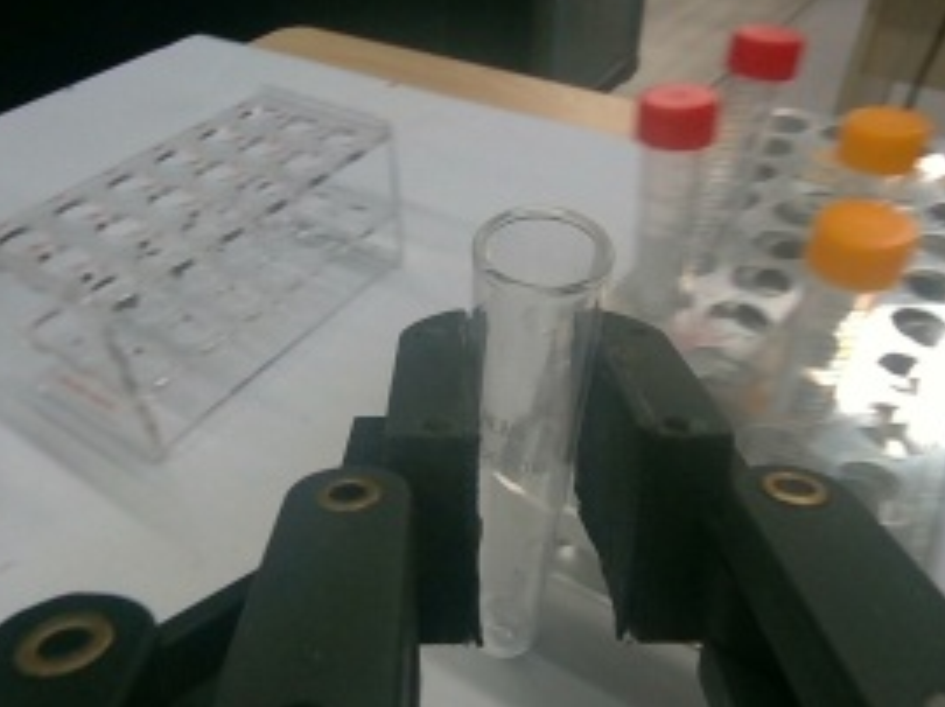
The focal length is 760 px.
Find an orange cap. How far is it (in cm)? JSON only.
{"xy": [862, 246], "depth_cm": 15.7}
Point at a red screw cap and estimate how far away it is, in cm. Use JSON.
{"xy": [677, 106], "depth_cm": 18.8}
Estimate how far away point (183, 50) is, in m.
0.595
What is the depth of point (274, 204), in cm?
28.8
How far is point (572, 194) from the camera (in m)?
0.424
